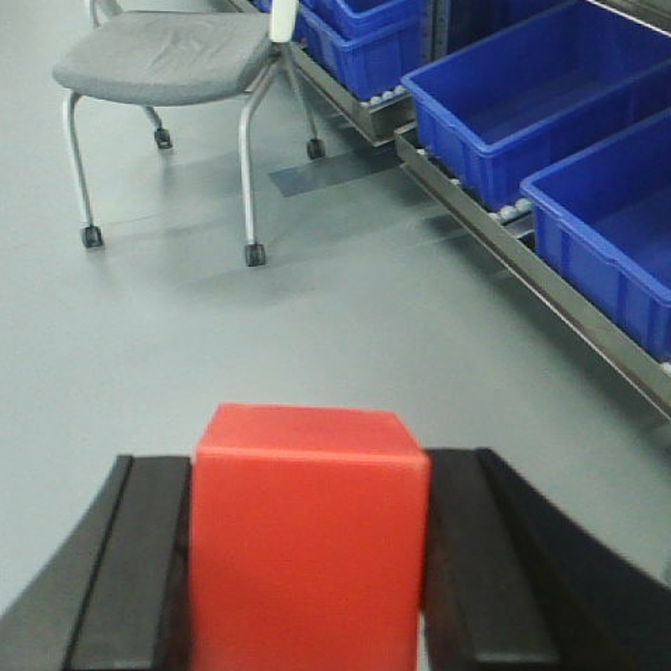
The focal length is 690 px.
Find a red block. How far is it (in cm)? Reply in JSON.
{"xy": [310, 496], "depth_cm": 10.0}
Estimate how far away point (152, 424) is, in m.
1.320
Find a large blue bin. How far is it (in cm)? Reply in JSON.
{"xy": [645, 215], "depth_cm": 121.2}
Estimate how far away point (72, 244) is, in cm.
174.5
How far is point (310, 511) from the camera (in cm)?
10.0
